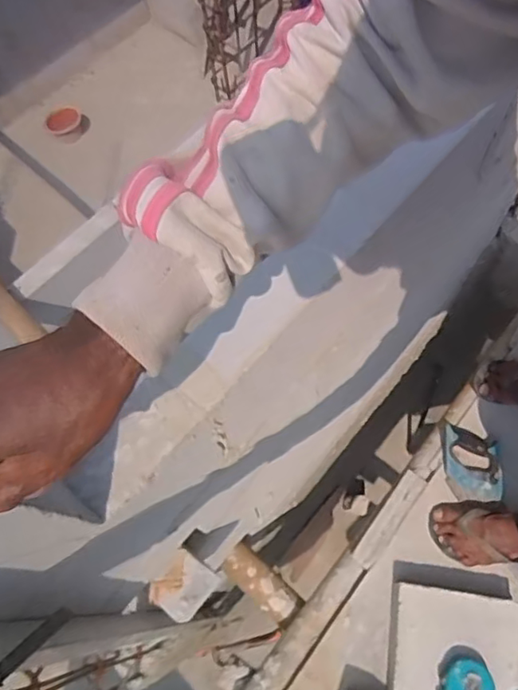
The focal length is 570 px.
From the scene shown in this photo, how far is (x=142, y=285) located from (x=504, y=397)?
1.10 metres

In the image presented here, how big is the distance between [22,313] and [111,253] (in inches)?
13.53

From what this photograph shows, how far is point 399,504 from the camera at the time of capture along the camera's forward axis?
46.68 inches

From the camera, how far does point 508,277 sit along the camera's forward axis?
1695 mm

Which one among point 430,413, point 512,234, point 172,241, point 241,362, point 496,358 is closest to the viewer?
point 172,241

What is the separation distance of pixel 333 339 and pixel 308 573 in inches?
88.82

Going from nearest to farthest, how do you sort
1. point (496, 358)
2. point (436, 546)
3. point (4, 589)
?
1. point (4, 589)
2. point (436, 546)
3. point (496, 358)

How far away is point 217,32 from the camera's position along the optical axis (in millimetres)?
1610

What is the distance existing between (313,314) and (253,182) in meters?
0.34

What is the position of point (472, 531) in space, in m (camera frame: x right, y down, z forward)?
(0.404, 0.347, 1.096)

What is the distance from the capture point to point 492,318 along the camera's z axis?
234.1 centimetres

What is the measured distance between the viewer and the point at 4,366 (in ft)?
1.01

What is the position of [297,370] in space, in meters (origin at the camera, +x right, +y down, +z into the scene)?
(0.051, 0.030, 0.752)

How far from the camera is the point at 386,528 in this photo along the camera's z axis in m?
1.17

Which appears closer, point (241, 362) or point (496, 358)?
point (241, 362)

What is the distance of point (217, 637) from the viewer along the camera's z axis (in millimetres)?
2645

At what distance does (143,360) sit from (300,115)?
0.526ft

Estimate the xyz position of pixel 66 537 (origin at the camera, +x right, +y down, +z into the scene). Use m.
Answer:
(-0.161, 0.159, 0.492)

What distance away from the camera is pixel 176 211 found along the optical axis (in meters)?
0.30

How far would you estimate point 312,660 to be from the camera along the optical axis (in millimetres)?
1073

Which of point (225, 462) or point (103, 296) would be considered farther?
point (225, 462)

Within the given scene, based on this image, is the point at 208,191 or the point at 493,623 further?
the point at 493,623

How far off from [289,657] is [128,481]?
720 millimetres
